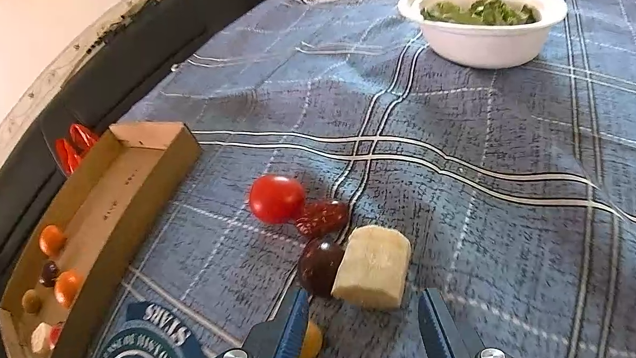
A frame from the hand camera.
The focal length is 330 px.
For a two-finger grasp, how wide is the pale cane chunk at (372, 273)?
1.2 in
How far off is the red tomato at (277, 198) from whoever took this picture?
7.5 in
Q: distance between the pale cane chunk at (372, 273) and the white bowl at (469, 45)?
7.5 in
